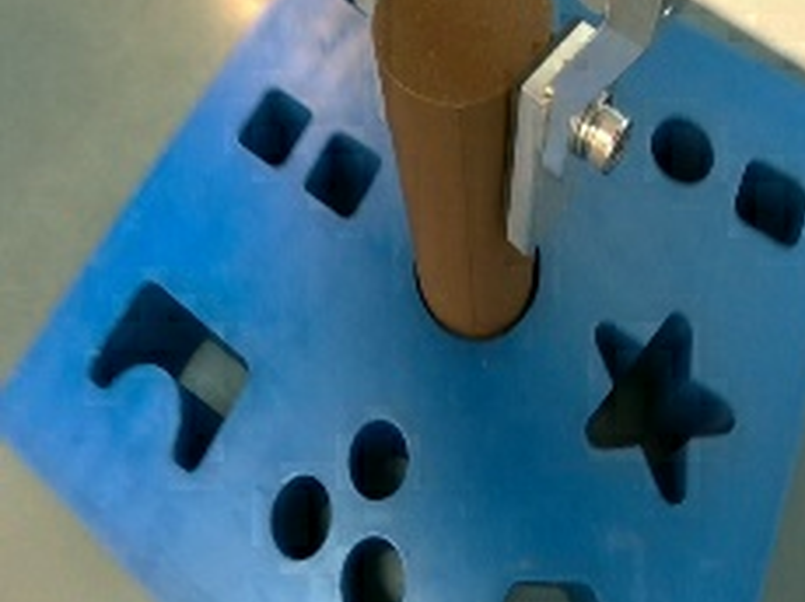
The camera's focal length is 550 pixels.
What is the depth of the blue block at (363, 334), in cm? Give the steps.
True size: about 23.8 cm
Edge pixels: (93, 261), (796, 451)
Apparent size = sqrt((796 - 93)^2 + (451 - 261)^2) = 728 px
Distance from the camera = focal length * true size / apparent size = 550 * 23.8 / 728 = 18.0 cm
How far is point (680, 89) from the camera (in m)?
0.206
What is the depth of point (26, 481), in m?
0.222
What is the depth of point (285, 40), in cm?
22.3
